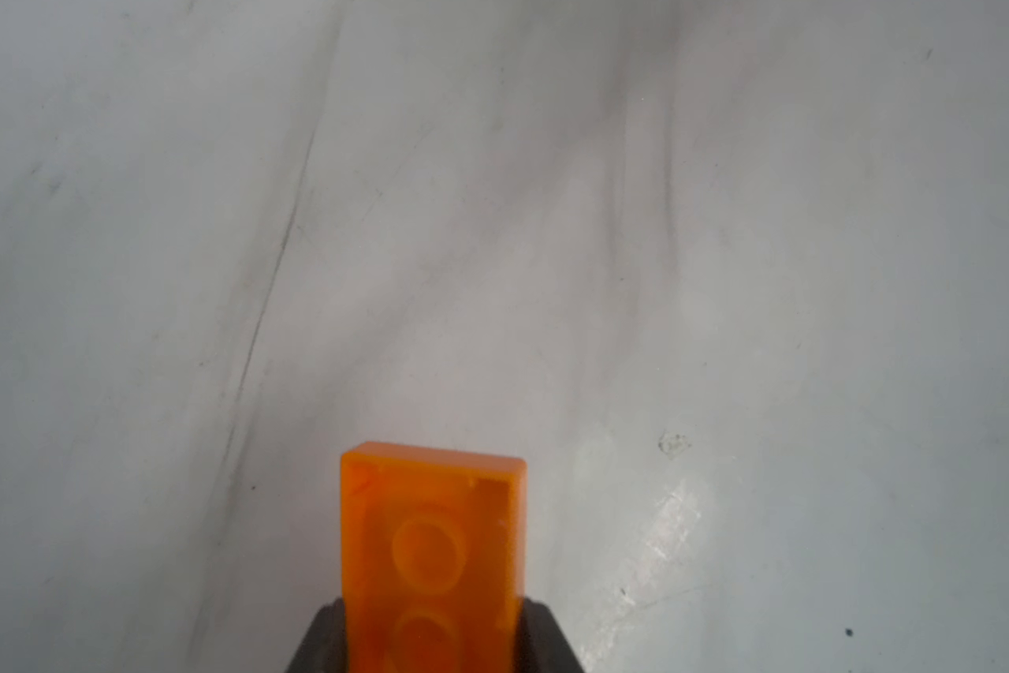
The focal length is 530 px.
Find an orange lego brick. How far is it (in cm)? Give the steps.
Location: (433, 508)
Edges: (348, 632), (515, 633)
Apparent size = sqrt((515 - 348)^2 + (633 - 632)^2) = 167 px
True size: about 2.5 cm
Distance = focal length * true size / apparent size = 530 * 2.5 / 167 = 7.9 cm
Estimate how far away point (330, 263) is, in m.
0.163
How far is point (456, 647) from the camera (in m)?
0.078
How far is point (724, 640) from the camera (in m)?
0.154
